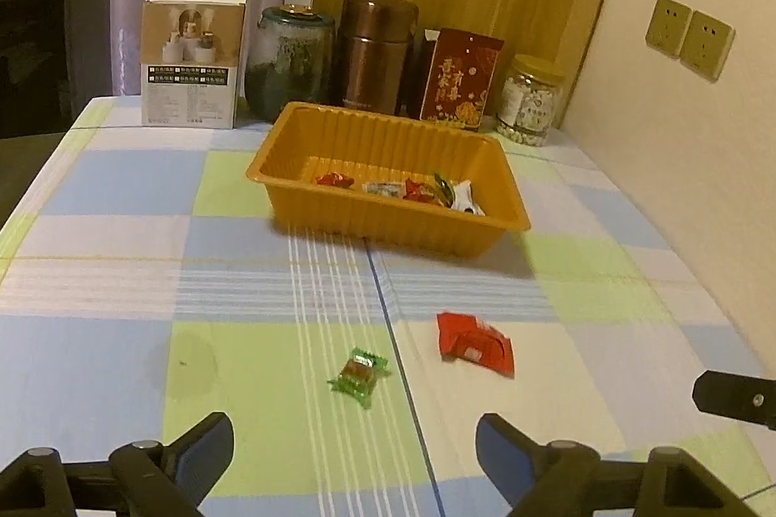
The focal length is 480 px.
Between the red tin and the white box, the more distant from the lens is the red tin.
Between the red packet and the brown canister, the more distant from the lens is the brown canister.
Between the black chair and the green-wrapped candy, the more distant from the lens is the black chair.
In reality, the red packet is 0.035 m wide.
